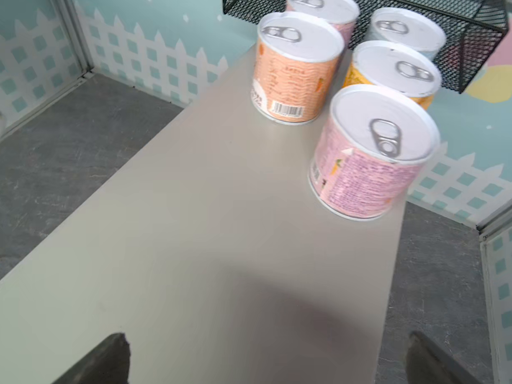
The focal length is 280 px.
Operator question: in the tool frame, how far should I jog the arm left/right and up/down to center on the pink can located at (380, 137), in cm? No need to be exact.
Right: 8 cm, then up: 4 cm.
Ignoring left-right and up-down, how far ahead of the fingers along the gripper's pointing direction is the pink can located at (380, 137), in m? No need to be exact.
0.12 m.
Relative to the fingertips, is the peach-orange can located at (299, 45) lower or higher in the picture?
Higher.
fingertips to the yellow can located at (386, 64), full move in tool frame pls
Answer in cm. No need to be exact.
Right: 10 cm, then up: 7 cm, then forward: 19 cm.
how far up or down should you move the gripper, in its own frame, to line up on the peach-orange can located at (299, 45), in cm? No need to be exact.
Up: 8 cm.
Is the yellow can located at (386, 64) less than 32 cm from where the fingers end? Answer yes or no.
Yes.
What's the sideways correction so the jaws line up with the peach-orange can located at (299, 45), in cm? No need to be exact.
Right: 3 cm.
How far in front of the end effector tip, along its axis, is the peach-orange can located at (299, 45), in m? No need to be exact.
0.20 m.
